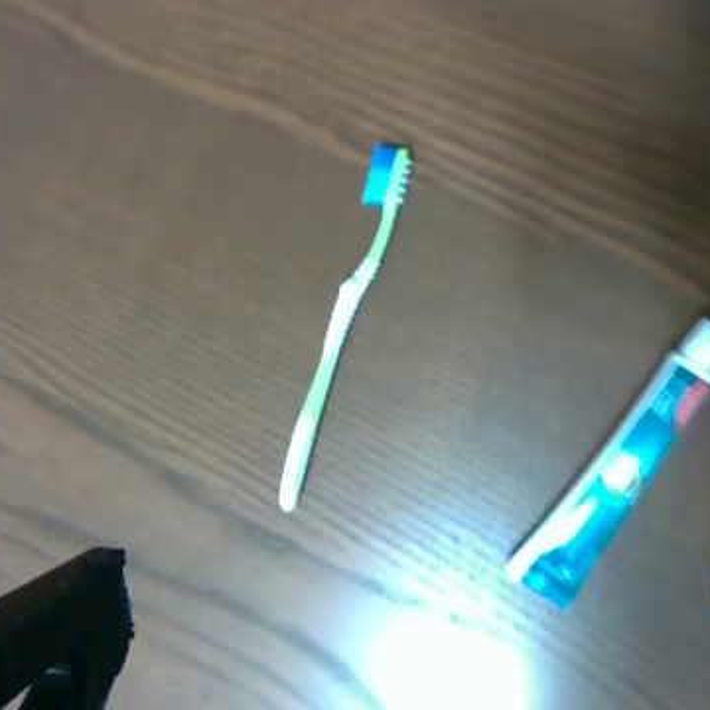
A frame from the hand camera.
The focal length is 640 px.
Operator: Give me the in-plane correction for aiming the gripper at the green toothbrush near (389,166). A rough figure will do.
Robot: Shift 16 millimetres to the left and 17 millimetres up.
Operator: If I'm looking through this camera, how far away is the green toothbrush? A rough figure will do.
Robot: The camera is 314 millimetres from the green toothbrush.
